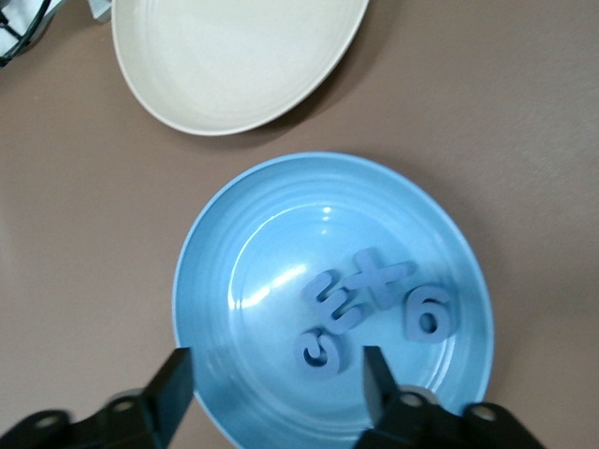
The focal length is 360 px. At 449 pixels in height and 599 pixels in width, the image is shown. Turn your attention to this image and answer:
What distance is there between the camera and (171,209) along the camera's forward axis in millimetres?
288

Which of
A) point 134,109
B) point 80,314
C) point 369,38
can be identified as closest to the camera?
point 369,38

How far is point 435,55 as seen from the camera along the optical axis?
214 millimetres

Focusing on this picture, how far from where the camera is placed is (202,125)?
25.2 centimetres

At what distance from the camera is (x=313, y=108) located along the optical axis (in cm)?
24.3

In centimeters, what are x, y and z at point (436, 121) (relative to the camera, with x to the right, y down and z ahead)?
(8.0, -6.2, 21.4)

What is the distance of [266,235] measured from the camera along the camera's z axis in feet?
0.82

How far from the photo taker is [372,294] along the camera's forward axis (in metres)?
0.22

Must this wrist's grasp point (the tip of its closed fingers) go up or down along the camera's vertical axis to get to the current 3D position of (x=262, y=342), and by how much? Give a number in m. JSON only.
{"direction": "down", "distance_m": 0.022}

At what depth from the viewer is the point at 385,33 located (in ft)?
0.74

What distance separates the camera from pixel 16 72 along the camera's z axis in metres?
0.36

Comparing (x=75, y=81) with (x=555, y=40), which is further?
(x=75, y=81)

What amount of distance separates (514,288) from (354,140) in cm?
12.7

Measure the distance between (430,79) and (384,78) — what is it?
2.7 cm

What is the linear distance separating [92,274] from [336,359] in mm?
234

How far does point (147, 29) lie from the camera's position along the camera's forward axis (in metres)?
0.28

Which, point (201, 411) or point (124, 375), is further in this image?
point (124, 375)

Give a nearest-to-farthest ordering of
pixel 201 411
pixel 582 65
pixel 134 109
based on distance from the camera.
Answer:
1. pixel 582 65
2. pixel 201 411
3. pixel 134 109

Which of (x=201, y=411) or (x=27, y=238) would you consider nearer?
(x=201, y=411)

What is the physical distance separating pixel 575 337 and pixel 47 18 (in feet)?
1.60

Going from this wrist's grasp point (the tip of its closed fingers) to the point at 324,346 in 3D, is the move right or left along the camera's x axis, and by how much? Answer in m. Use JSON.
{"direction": "right", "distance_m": 0.026}

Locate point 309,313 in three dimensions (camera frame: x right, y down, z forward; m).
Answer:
(0.005, 0.058, 0.240)

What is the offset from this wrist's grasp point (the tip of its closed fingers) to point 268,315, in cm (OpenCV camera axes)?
(-1.2, 0.2, 8.7)

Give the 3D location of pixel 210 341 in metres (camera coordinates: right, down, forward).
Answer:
(-0.065, 0.083, 0.258)

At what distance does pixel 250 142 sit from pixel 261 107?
0.03 meters

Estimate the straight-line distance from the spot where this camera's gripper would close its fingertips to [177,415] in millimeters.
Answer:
55

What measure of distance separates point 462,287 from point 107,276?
28.5cm
